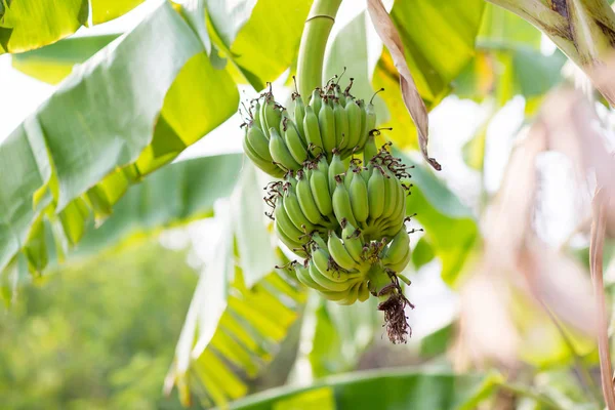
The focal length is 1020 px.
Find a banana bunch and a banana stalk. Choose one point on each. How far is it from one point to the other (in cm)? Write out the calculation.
Banana bunch: at (335, 198), depth ≈ 179.1 cm
Banana stalk: at (391, 302), depth ≈ 175.8 cm
Gap across the image ≈ 20.4 cm
Depth gap = 179.1 - 175.8 = 3.3 cm
Total distance = sqrt(gap across the image^2 + depth gap^2) = sqrt(20.4^2 + 3.3^2) = 20.7 cm
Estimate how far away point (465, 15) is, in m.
2.74
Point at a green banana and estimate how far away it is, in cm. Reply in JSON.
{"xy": [327, 128], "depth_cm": 188.2}
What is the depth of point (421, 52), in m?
2.72
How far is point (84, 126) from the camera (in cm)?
244.4
